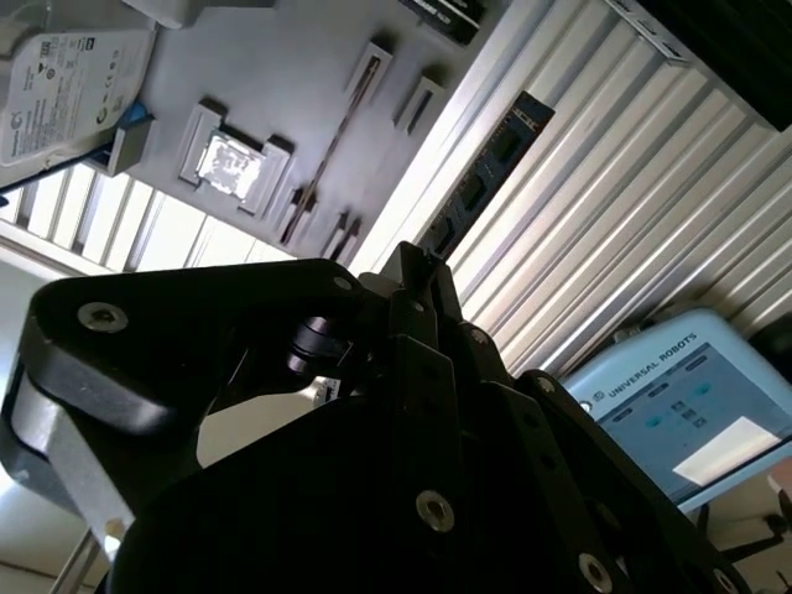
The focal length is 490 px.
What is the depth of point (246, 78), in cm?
30.2
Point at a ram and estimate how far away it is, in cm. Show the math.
Pixel: (489, 167)
Edges: (431, 250), (538, 102)
Size in the image = √((538 − 431)² + (250 − 102)²) = 183 px
Physical size ≈ 5.3 cm
Depth = focal length × physical size ÷ size in the image = 490 × 5.3 ÷ 183 = 14.2 cm
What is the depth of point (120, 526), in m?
0.063
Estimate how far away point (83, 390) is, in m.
0.067
